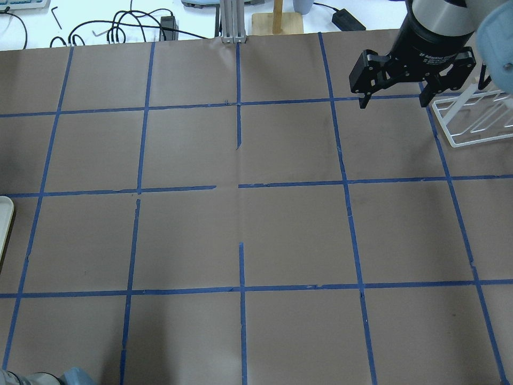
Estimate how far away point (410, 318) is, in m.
0.744
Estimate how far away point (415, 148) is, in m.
0.903
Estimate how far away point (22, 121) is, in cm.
99.7
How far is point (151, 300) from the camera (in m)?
0.787
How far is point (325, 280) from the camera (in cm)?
78.4
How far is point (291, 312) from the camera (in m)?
0.764
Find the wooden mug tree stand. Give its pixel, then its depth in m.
(279, 22), 1.149 m
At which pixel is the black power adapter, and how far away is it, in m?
(342, 18), 1.162 m
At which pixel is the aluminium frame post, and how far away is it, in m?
(232, 12), 0.972 m
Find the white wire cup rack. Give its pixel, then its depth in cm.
(468, 119), 91.9 cm
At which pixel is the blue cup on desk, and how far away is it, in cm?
(303, 7), 117.7 cm
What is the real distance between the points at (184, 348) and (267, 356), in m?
0.165
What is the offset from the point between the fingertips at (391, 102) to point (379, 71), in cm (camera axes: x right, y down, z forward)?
-4.2, -2.9, -5.7
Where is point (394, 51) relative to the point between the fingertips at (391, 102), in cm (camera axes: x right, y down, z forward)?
-4.5, -3.7, -11.0
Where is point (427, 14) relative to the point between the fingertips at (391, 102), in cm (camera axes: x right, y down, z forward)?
-4.2, -4.8, -18.3
